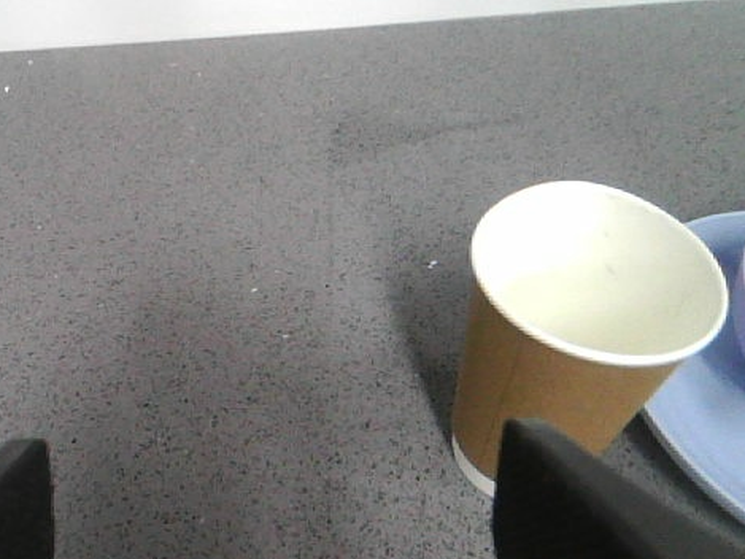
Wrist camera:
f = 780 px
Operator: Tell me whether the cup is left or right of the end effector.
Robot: right
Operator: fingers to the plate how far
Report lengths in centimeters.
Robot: 33.7
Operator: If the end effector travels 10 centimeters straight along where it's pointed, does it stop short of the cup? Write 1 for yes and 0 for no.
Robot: 1
